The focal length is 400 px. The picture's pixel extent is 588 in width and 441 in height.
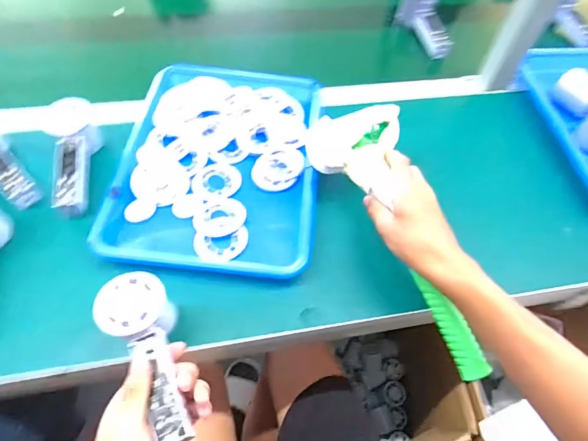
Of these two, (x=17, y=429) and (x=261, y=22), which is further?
(x=261, y=22)

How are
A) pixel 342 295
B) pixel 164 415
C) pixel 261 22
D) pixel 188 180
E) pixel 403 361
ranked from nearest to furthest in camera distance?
pixel 164 415
pixel 342 295
pixel 188 180
pixel 403 361
pixel 261 22

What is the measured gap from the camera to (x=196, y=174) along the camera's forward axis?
0.54 meters

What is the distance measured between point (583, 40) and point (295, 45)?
0.76 meters

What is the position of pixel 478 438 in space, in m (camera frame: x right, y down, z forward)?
(0.307, 0.362, 0.661)

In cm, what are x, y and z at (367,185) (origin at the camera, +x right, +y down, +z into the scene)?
(8.8, -4.1, 47.9)

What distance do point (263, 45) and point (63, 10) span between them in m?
0.55

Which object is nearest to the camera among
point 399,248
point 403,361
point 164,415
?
point 164,415

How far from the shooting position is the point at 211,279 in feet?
1.52

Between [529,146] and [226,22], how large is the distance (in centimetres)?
99.1

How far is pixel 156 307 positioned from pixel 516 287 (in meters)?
0.58

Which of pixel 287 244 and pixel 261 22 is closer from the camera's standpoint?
pixel 287 244

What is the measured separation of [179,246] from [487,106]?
548 millimetres

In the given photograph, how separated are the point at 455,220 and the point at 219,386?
49.1 centimetres

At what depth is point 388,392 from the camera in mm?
986

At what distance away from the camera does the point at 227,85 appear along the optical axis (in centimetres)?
61.4

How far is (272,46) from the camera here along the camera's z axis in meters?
1.26

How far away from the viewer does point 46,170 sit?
50.9cm

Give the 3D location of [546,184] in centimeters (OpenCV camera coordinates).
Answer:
(39.2, -5.5, 61.4)

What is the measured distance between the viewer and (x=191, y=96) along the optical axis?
1.959ft

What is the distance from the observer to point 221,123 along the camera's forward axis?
1.885 ft

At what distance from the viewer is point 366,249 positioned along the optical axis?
475 millimetres

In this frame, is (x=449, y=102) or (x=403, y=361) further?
(x=403, y=361)
